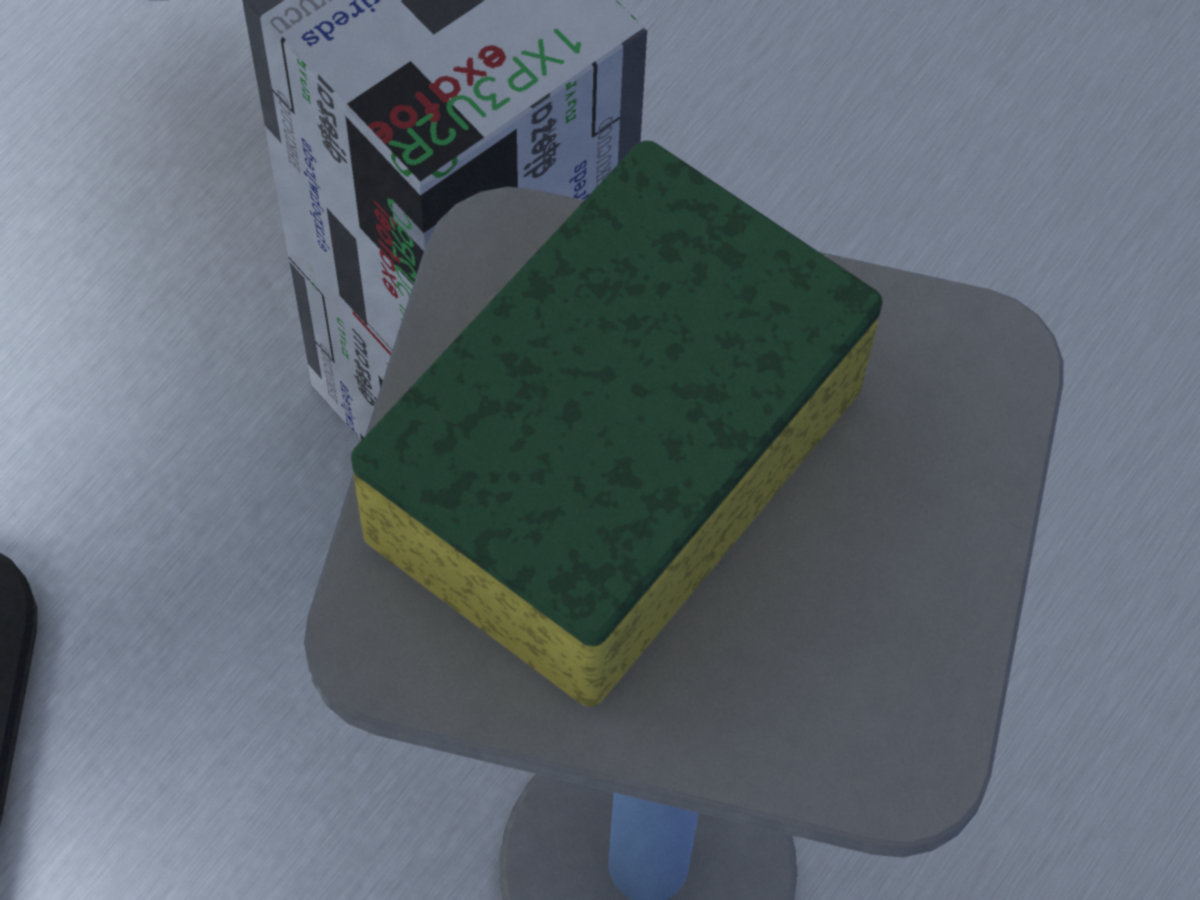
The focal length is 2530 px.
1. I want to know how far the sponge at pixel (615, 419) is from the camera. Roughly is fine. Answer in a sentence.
The sponge at pixel (615, 419) lies at roughly 19 in from the camera.
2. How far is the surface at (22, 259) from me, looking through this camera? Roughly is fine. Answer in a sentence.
In camera coordinates, the surface at (22, 259) has a depth of 33 in.
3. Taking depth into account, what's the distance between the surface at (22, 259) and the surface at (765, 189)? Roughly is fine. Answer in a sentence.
From the surface at (22, 259) to the surface at (765, 189) it is 10 in.
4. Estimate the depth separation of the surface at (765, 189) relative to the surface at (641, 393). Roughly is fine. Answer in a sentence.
Relative to the camera, the surface at (765, 189) is deeper than the surface at (641, 393) by 15 in.
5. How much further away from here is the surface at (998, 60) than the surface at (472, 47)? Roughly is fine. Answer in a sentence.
The difference in camera distance, the surface at (998, 60) minus the surface at (472, 47), is 10 in.
